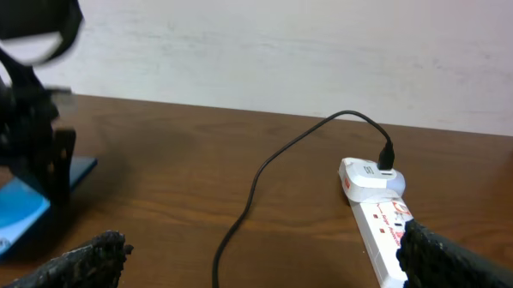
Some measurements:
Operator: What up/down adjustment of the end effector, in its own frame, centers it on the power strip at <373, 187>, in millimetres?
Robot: Move 108 millimetres down.
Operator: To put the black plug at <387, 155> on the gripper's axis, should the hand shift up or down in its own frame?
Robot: Move down.
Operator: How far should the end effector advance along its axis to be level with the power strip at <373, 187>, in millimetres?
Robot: 220 millimetres forward.
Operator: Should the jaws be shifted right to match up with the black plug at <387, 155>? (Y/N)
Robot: Y
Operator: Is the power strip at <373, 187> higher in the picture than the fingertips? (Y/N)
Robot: Y.
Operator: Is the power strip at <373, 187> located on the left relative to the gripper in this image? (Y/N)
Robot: N
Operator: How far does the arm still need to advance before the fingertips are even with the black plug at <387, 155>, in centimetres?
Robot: Estimated 25.8 centimetres.
